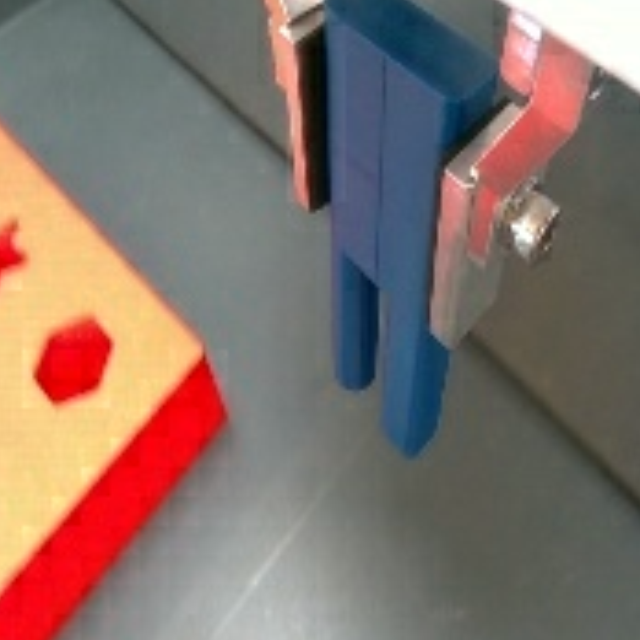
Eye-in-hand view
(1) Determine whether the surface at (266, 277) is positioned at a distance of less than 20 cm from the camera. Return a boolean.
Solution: false
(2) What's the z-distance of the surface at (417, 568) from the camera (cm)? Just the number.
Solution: 26.0
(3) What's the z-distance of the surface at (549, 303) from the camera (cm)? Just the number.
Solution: 27.6
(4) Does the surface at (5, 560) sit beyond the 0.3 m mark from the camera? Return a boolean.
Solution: false
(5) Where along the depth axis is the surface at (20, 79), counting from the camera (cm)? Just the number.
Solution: 43.8
